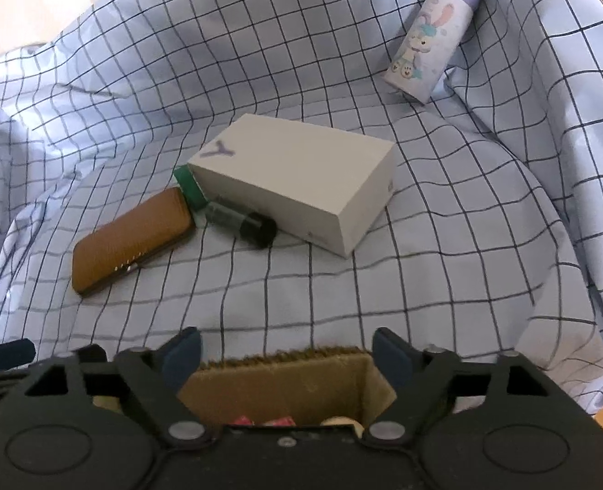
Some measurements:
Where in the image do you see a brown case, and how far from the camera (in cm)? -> (134, 240), 31 cm
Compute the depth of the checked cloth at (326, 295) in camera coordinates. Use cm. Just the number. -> 24
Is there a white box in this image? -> yes
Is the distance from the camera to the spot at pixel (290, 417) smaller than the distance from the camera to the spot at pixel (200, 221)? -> yes
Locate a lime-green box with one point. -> not in this picture
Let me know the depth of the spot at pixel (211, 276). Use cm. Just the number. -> 29
